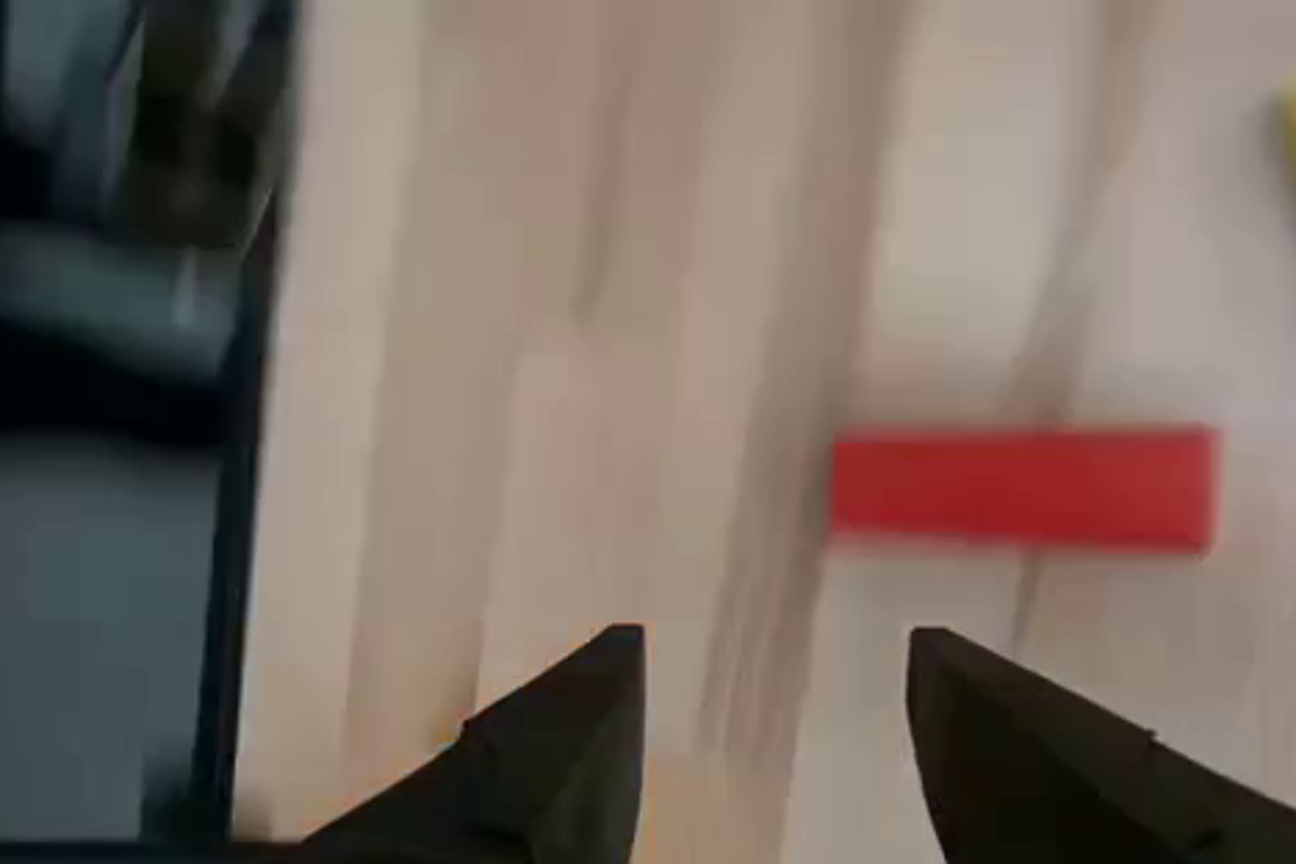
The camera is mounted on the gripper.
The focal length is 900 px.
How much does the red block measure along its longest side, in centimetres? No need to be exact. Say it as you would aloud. eight centimetres
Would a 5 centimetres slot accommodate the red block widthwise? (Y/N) Y
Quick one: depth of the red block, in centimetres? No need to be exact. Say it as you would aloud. eighteen centimetres
